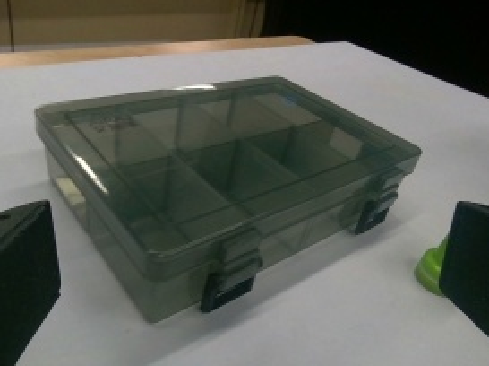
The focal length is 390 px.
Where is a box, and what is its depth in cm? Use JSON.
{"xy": [147, 176], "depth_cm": 18.6}
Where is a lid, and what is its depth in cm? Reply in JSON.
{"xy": [197, 158], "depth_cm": 21.9}
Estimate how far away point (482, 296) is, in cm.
8.4
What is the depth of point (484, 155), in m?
0.374
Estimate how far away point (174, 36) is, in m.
1.765
